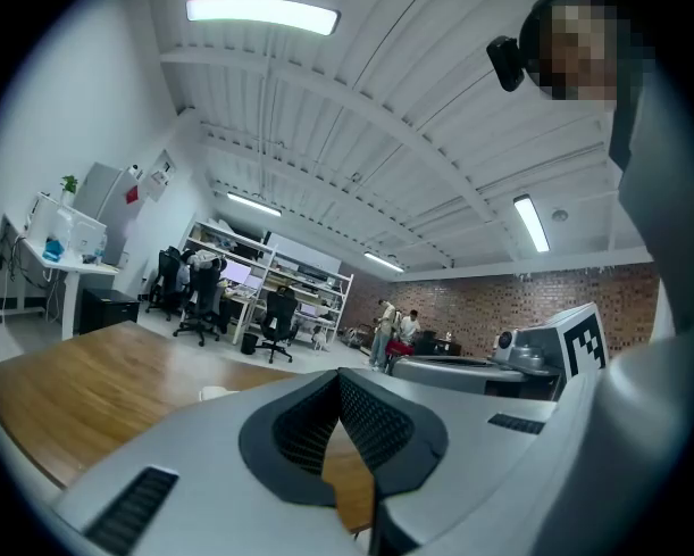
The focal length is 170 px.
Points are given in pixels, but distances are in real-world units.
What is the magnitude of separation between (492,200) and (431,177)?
0.908 metres

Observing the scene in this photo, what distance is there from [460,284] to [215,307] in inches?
175.40

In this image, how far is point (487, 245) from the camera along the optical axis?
8.873ft

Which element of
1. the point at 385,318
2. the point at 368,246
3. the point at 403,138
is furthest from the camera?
the point at 368,246

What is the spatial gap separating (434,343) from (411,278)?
8.366 feet

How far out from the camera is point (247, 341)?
2.115 metres

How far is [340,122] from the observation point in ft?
4.916

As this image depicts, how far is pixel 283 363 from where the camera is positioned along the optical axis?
7.619ft

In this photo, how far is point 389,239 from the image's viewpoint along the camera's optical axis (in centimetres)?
387.6

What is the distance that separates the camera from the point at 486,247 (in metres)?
2.778

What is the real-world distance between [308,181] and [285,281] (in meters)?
2.089

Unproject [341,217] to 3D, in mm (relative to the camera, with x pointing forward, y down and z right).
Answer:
(3564, -1295, -117)

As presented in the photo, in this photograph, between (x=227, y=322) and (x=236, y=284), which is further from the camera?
(x=236, y=284)

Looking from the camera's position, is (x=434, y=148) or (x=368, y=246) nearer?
(x=434, y=148)

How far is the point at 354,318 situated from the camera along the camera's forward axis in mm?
6392

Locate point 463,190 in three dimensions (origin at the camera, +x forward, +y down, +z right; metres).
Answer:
(1.675, -1.024, 1.373)

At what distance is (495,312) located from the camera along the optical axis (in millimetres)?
2490

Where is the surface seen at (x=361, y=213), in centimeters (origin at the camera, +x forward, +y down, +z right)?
(284.1, -111.4, 25.7)

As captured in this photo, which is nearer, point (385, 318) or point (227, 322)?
point (227, 322)

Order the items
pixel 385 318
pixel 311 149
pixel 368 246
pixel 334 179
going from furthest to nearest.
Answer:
pixel 368 246
pixel 385 318
pixel 334 179
pixel 311 149

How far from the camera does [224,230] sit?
124.47 inches

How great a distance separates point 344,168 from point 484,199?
6.435 feet

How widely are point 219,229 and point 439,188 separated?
4.126m
